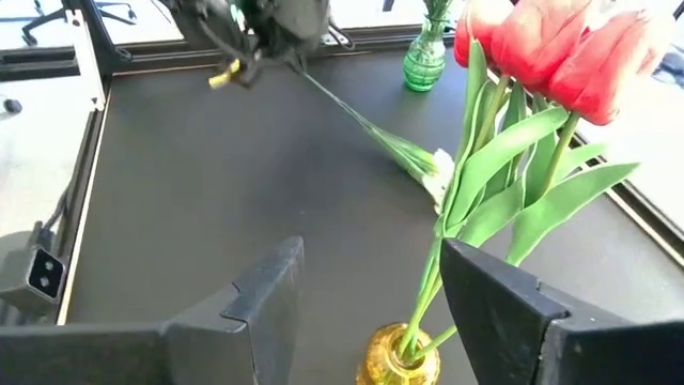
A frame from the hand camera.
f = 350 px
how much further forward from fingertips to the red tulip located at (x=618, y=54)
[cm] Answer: 3.3 cm
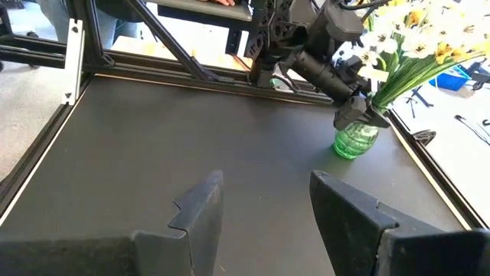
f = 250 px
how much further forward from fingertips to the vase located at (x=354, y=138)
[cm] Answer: 35.3 cm
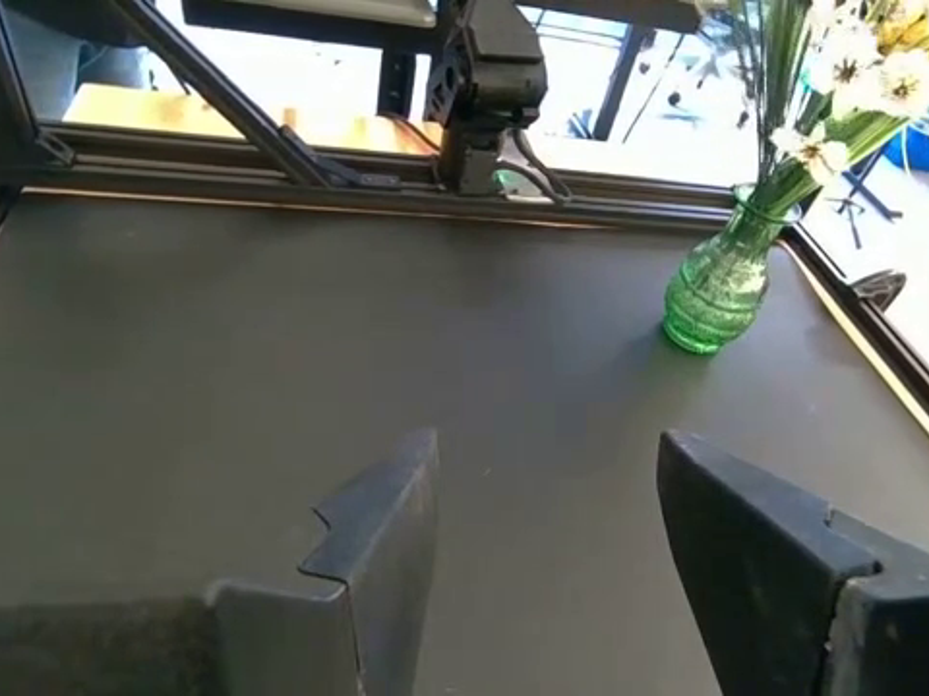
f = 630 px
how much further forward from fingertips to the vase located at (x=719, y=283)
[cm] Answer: 39.4 cm
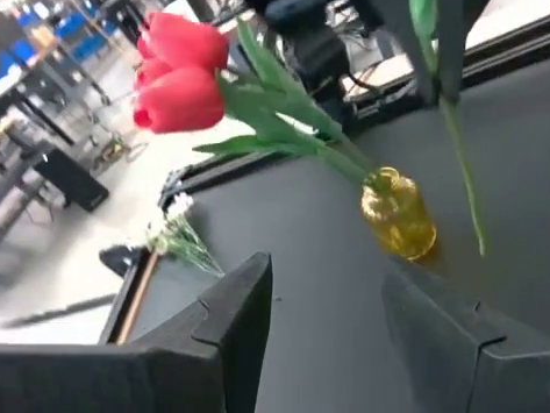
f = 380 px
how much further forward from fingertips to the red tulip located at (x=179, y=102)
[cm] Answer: 8.9 cm
